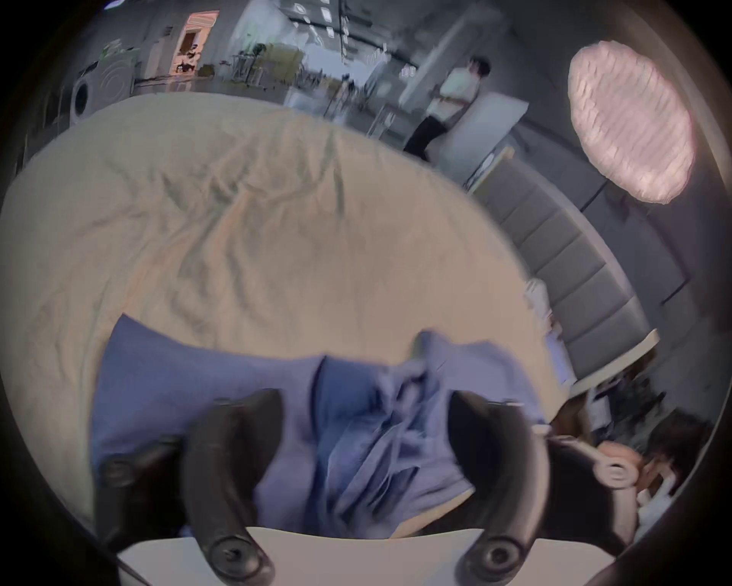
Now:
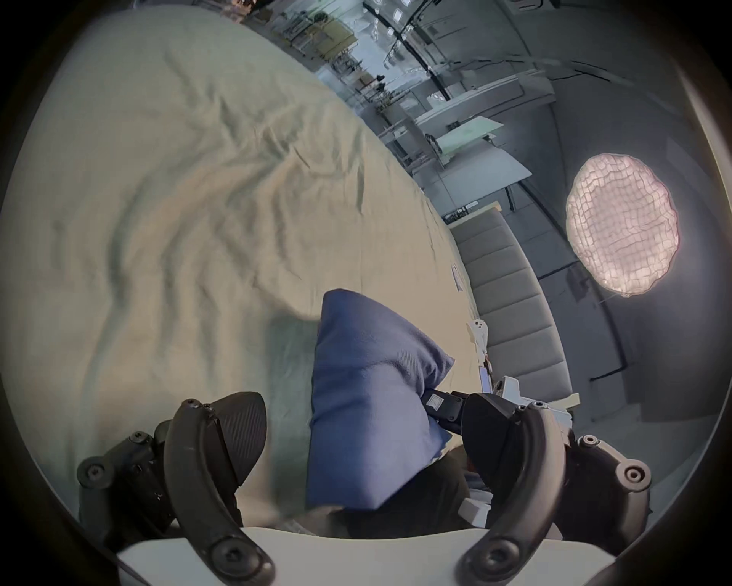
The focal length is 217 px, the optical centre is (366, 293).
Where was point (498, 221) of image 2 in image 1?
[515, 167]
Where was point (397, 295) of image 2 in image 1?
[414, 293]
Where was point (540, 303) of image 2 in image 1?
[588, 240]
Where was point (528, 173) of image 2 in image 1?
[526, 105]
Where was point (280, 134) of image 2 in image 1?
[229, 178]
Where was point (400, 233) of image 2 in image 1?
[405, 219]
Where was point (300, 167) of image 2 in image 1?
[255, 200]
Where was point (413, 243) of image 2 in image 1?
[427, 224]
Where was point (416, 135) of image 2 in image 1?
[405, 116]
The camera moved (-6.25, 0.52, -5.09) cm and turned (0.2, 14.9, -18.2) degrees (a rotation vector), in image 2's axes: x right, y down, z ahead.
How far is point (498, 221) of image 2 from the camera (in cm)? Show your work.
Same point in image 1: (515, 167)
Lens distortion: too large to triangulate
Depth ≈ 108.8 cm
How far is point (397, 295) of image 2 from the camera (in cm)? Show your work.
Same point in image 1: (414, 293)
Lens distortion: small
With the camera's turn undone = (414, 293) rotated by (-0.2, -14.9, 18.2) degrees = (355, 300)
Shift in x = 355 − 397 = -42 px
Pixels from centre = 355 − 366 = -11 px
Depth = (focal length × move right − pixels from centre × move ahead) ÷ shift = (217 × (-6.25) − (-11) × (-5.09)) ÷ (-42) = (-1356.25 − 55.99) ÷ (-42) = -1412.24 ÷ (-42) = 33.6 cm
